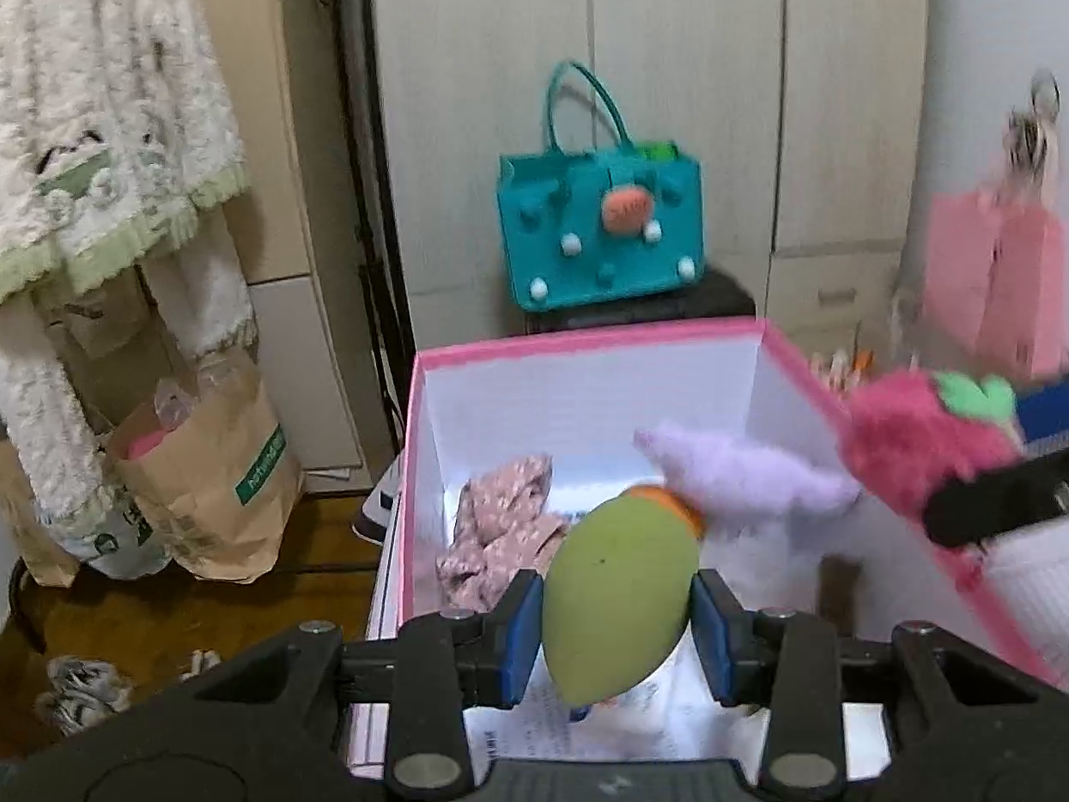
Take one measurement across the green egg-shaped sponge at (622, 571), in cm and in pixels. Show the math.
Actual size ≈ 5.4 cm
Edge pixels: (594, 703), (638, 497)
Apparent size = √((638 - 594)² + (703 - 497)²) = 211 px
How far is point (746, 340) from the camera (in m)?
0.36
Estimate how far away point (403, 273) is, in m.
1.00
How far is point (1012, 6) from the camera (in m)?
0.76
